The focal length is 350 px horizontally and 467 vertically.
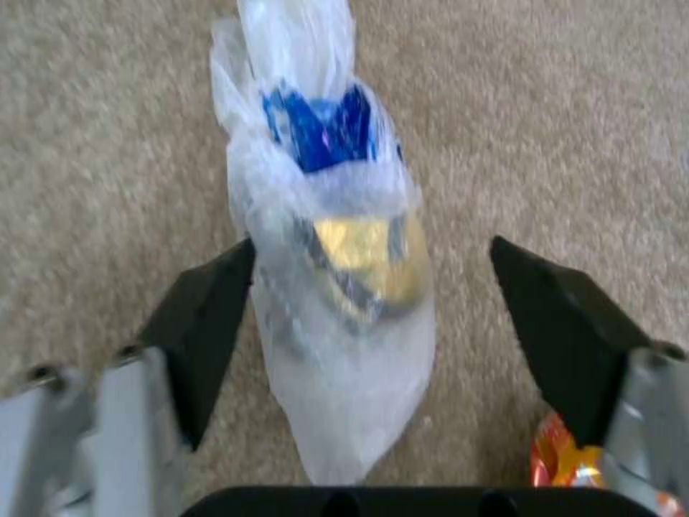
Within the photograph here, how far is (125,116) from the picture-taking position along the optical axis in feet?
0.53

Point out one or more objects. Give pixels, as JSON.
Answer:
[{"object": "clear plastic wrapper", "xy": [338, 287]}]

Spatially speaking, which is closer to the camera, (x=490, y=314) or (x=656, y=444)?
(x=656, y=444)

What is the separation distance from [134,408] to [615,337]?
10.2 cm

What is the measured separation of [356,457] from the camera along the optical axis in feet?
0.35

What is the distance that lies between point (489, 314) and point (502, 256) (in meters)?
0.05

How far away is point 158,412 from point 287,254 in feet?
0.17

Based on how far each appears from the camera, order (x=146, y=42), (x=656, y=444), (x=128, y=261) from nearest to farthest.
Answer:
(x=656, y=444) → (x=128, y=261) → (x=146, y=42)

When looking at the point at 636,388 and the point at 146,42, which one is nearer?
the point at 636,388

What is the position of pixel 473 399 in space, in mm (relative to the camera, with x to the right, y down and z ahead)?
(57, 47, 154)

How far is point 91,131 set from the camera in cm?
15.7

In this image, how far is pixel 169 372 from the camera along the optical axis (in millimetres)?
72

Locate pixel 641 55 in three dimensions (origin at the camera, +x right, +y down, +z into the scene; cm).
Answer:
(23.0, -11.8, 26.7)

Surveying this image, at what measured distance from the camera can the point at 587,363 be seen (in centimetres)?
8.5

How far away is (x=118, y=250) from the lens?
14.3 cm

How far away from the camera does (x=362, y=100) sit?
12.0 cm

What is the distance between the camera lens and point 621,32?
271 millimetres

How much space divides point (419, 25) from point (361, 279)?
0.17m
